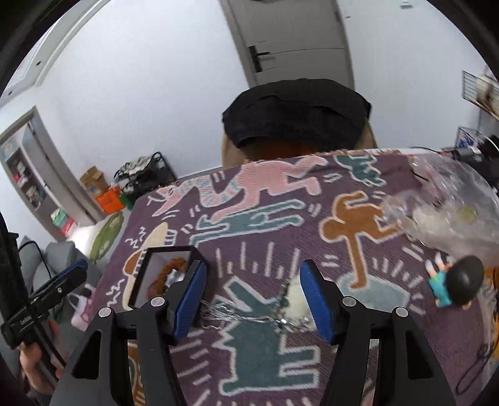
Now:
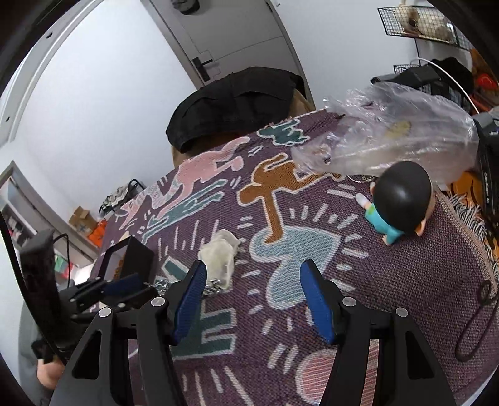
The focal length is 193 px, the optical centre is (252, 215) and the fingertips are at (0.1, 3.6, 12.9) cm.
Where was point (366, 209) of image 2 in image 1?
[431, 276]
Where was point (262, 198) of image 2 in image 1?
[346, 238]
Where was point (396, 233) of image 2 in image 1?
[449, 302]
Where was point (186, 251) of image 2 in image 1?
[260, 277]
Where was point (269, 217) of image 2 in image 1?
[354, 262]
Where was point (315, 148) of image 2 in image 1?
[397, 201]
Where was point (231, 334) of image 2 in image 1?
[313, 369]
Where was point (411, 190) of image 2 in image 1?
[472, 280]
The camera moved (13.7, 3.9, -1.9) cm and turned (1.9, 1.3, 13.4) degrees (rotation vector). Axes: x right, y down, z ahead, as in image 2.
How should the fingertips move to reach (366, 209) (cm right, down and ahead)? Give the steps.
Same point in image 1: (431, 276)
Lens distortion: too large to triangulate
Estimated depth ≈ 20.6 cm
Right of the camera ≈ 13.9 cm
Down from the camera ≈ -0.7 cm
Offset = (right, down, depth) - fingertips = (13.9, -0.7, 20.6) - (0.1, 3.6, 12.9) = (13.8, -4.3, 7.7) cm
Would the fingertips close on that exact spot? no
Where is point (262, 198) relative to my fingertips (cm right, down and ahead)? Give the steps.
Same point in image 1: (346, 238)
Lens distortion: too large to triangulate
Estimated depth ≈ 30.7 cm
Right of the camera = (x - centre x) · depth / focal length = (262 - 252) · 30.7 / 193 = 1.6 cm
Down from the camera = (y - centre y) · depth / focal length = (198 - 215) · 30.7 / 193 = -2.7 cm
Offset = (right, down, depth) - fingertips = (1.6, -2.7, 30.7) - (0.1, 3.6, 12.9) = (1.5, -6.3, 17.8) cm
Would the fingertips close on that exact spot? no
